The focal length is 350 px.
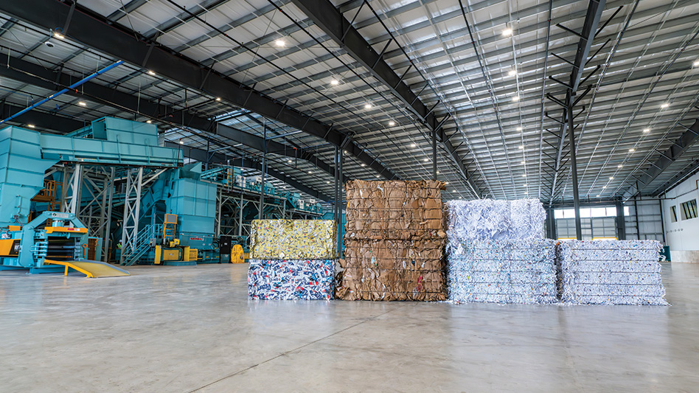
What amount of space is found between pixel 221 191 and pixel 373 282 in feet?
70.3

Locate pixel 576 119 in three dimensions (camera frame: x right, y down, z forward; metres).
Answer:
(12.21, -4.13, 18.89)

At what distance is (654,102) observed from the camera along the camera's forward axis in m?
16.9

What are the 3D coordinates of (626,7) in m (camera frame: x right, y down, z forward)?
(8.56, -5.86, 10.84)

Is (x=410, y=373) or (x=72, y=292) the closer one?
(x=410, y=373)

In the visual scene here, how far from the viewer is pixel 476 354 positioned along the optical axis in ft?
11.9

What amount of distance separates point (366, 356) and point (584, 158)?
27410mm

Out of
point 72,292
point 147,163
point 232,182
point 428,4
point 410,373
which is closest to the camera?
point 410,373

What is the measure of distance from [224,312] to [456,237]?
490 centimetres

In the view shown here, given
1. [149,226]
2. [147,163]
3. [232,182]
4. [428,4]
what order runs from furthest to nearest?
[232,182] > [149,226] > [147,163] > [428,4]

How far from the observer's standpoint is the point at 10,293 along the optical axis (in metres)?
8.08

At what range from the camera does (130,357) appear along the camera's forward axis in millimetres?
3422

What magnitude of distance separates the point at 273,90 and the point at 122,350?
14448mm

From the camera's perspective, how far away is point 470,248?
755 cm

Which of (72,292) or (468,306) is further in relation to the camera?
(72,292)

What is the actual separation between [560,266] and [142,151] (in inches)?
718

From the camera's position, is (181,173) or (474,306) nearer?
(474,306)

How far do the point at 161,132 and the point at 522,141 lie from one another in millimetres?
22560

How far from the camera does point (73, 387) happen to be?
268cm

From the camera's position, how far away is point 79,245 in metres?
14.3

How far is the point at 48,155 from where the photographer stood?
1507 centimetres

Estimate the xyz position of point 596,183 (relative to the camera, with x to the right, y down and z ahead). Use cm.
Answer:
(2242, -114, 3178)

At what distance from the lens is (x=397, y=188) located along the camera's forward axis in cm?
792
